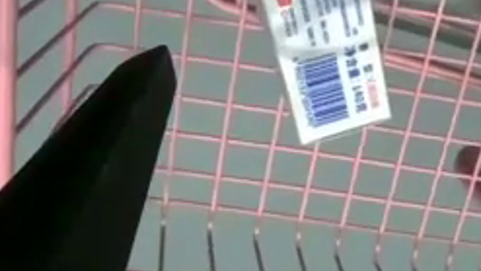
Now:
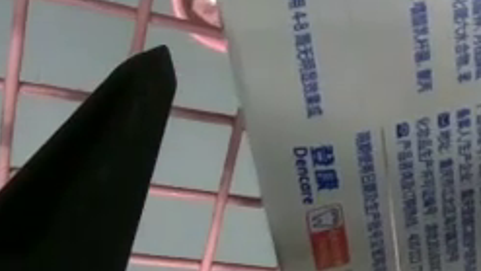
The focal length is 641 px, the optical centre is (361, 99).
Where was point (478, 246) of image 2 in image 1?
[345, 0]
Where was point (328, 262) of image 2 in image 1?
[283, 3]
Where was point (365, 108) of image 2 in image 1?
out of view
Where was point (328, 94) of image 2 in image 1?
out of view
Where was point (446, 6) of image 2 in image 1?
out of view
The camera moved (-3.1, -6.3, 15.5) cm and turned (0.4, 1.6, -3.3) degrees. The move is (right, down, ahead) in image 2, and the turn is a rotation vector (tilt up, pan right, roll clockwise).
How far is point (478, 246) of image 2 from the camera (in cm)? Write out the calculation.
In image 1: (345, 0)
Lens distortion: small
Corrected for the turn = (345, 0) rotated by (-0.4, -1.6, 3.3) degrees = (333, 3)
Parallax in y = 3 - 246 = -243 px
Pixels from centre = 3 - 99 = -96 px
Depth = (focal length * move down - pixels from centre * move ahead) / parallax = (641 * (-6.3) - (-96) * 15.5) / (-243) = (-4038.3 - (-1488)) / (-243) = -2550.3 / (-243) = 10.5 cm
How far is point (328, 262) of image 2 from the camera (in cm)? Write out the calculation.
In image 1: (283, 3)
Lens distortion: small
Corrected for the turn = (283, 3) rotated by (-0.4, -1.6, 3.3) degrees = (270, 2)
Parallax in y = 2 - 262 = -260 px
Pixels from centre = 2 - 99 = -97 px
Depth = (focal length * move down - pixels from centre * move ahead) / parallax = (641 * (-6.3) - (-97) * 15.5) / (-260) = (-4038.3 - (-1503.5)) / (-260) = -2534.8 / (-260) = 9.7 cm
